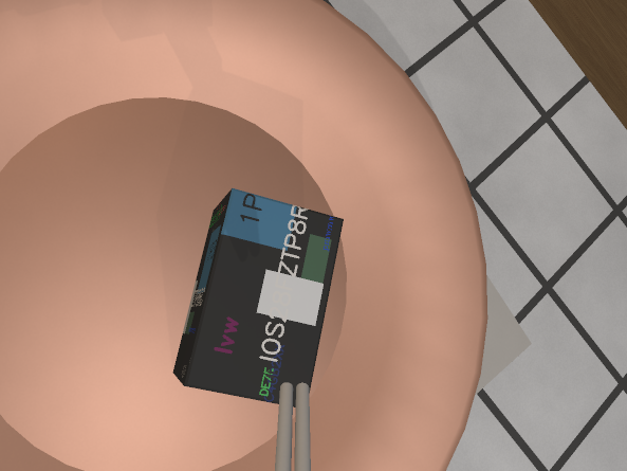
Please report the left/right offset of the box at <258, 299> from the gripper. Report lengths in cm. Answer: Maybe 1.2 cm left.
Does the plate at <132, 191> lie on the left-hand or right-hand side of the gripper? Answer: That's left.
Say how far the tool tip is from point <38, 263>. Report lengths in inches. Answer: My estimate: 4.6 in.
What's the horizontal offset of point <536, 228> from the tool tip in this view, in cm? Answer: 11.3 cm right, more or less.
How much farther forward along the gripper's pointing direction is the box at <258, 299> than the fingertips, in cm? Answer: About 4.3 cm along the axis.
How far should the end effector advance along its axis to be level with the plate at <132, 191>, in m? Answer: Something like 0.089 m.
